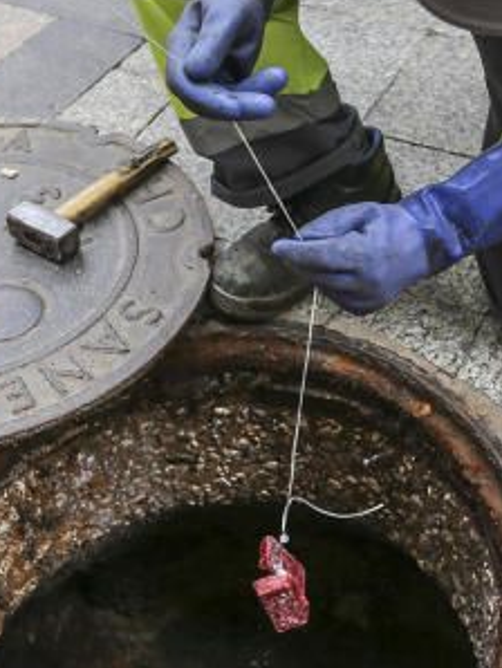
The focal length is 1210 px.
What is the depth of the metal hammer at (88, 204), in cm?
261.5
